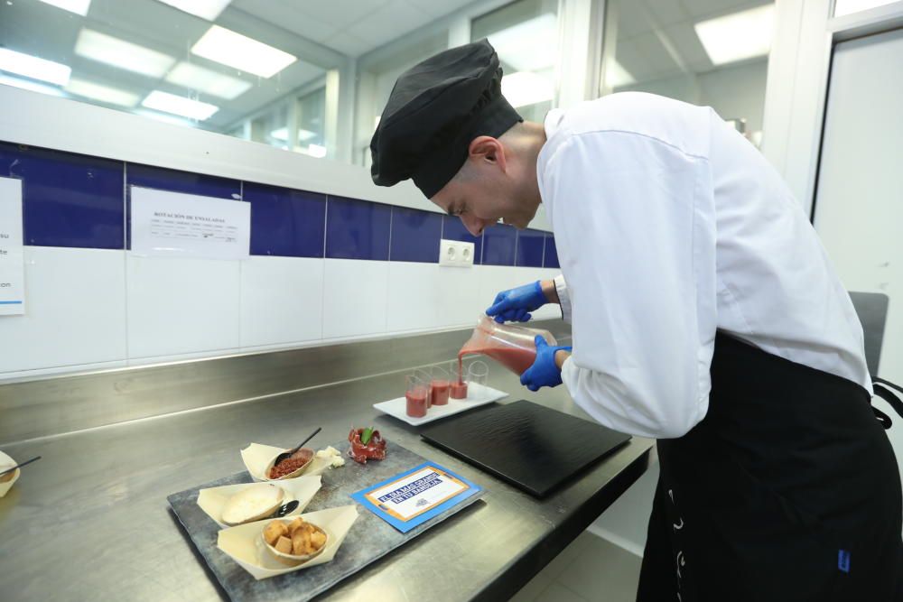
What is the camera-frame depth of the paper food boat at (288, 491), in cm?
61.3
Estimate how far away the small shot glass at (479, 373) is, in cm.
132.9
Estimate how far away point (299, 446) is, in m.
0.73
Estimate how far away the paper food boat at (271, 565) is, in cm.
51.0
